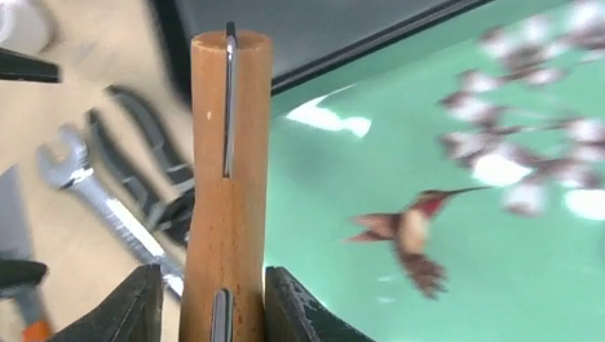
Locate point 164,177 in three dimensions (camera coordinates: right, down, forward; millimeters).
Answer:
(-94, 4, 372)

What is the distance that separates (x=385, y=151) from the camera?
328 mm

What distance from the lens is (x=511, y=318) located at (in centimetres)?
30.2

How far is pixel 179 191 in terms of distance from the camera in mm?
369

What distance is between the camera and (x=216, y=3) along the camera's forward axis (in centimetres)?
37.1

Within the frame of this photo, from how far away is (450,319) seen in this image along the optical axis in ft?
1.024

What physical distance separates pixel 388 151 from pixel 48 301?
286mm

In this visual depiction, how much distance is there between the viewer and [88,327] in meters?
0.092

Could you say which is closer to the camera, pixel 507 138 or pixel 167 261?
pixel 507 138

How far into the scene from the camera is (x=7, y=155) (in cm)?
43.7

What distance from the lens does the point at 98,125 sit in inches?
15.64

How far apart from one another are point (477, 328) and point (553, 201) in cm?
7.5

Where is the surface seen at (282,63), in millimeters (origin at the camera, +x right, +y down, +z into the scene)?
(-14, -66, 353)

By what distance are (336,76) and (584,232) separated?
152 mm

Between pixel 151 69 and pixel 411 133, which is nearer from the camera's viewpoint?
pixel 411 133

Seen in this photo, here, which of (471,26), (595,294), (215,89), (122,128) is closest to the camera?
(215,89)

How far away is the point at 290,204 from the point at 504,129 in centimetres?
12.5

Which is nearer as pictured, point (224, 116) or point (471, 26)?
point (224, 116)

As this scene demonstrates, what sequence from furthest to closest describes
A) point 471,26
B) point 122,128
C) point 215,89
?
1. point 122,128
2. point 471,26
3. point 215,89

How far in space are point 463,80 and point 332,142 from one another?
0.256ft

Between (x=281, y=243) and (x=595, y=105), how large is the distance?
0.592 feet

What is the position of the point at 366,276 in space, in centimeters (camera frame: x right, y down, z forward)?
(3.5, 6.1, 32.9)

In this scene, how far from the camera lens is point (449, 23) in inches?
12.41
